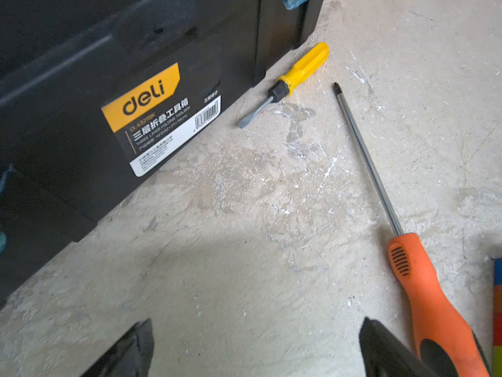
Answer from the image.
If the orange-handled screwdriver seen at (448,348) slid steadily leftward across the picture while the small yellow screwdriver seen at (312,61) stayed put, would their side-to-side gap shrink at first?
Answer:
Yes.
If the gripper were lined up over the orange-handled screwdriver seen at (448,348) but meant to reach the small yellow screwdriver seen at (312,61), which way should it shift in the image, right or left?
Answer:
Left.
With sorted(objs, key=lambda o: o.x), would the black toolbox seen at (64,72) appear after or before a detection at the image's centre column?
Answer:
Before.
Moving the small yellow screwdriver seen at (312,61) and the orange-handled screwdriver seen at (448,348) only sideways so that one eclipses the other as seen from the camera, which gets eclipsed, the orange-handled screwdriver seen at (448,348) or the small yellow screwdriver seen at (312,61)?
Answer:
The small yellow screwdriver.
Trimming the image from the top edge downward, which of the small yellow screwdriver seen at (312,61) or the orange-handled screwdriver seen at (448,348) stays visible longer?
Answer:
The orange-handled screwdriver.
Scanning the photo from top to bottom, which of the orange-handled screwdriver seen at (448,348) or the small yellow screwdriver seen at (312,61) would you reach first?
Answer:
The small yellow screwdriver.
